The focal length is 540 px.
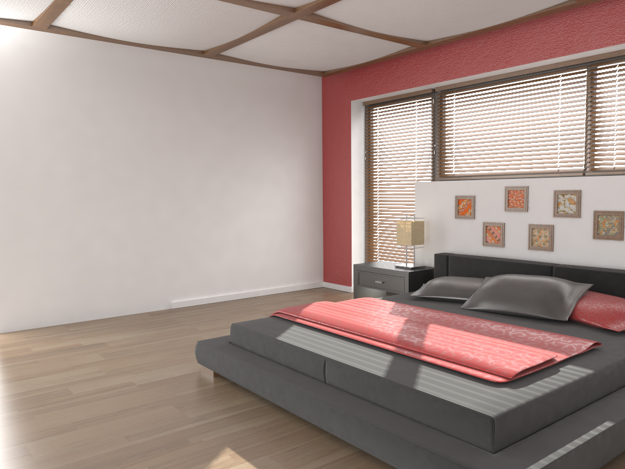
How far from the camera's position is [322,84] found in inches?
246

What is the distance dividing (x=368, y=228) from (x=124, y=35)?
3144mm

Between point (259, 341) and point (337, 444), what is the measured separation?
87 centimetres

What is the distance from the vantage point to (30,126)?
14.5 ft

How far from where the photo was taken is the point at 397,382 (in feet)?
7.37

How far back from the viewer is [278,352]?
2923 millimetres

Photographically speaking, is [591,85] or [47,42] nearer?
[591,85]

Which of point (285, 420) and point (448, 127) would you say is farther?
point (448, 127)

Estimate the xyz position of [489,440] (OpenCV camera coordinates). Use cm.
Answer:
(62, 72, 190)

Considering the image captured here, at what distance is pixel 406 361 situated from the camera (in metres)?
2.54

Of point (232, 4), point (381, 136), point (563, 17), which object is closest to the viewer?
point (232, 4)

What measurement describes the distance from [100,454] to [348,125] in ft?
14.4

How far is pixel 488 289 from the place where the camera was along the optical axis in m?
3.62

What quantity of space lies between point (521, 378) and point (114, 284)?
12.3 feet

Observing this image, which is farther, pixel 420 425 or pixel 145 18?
pixel 145 18

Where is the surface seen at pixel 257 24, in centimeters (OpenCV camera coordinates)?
(-41, -158, 408)

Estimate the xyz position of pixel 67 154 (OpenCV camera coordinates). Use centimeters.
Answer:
(-208, -68, 460)

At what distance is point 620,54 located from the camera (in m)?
3.86

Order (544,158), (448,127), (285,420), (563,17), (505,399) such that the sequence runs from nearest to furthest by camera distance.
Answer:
(505,399), (285,420), (563,17), (544,158), (448,127)

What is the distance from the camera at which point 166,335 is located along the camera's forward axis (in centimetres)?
425

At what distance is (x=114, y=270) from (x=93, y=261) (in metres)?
0.21

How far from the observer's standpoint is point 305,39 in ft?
14.4

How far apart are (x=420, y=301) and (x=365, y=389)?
1636 millimetres
